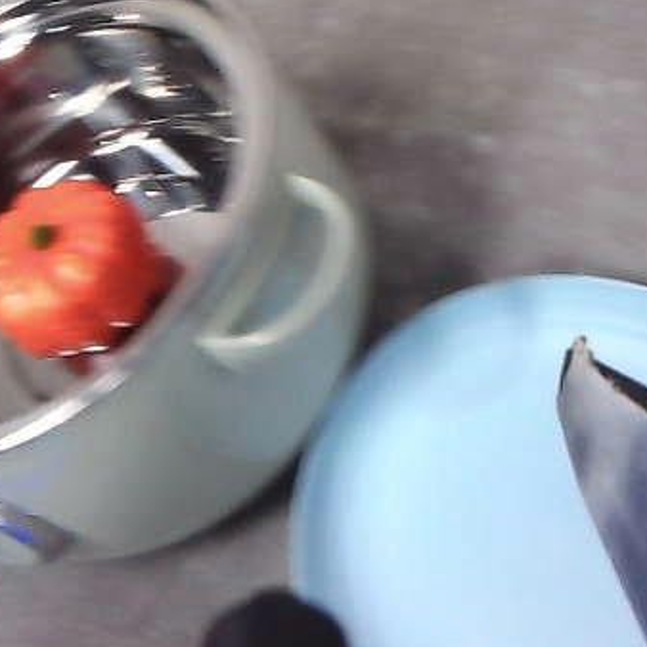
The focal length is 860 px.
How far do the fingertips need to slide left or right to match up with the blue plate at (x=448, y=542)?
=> 2.9 inches to the right
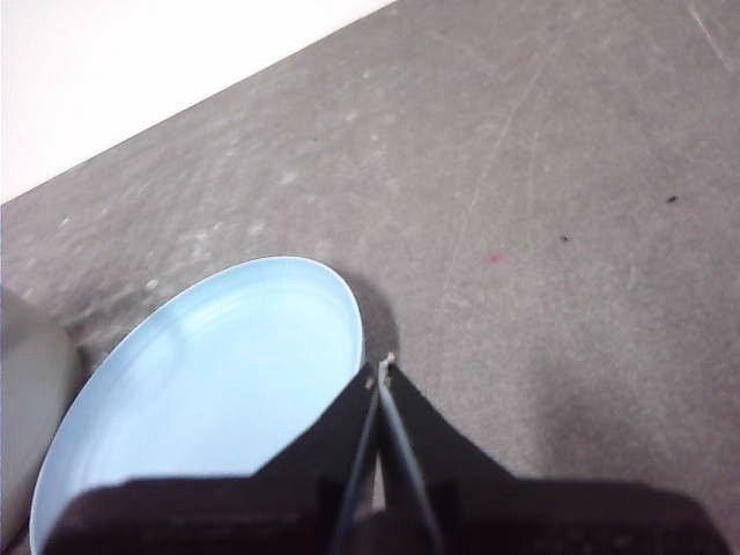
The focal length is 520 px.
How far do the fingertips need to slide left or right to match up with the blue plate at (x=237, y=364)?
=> 3.3 inches to the left
